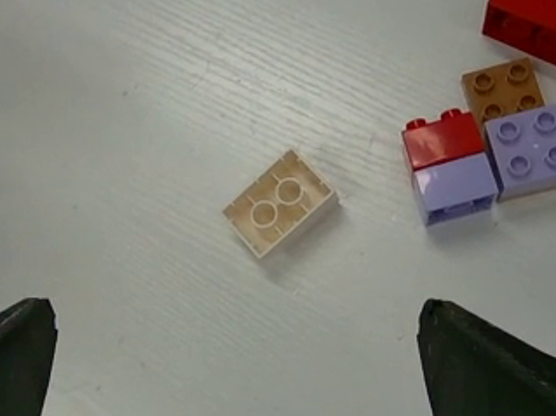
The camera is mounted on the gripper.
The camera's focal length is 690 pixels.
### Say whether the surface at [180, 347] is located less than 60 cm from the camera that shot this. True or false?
True

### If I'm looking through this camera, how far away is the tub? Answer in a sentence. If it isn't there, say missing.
missing

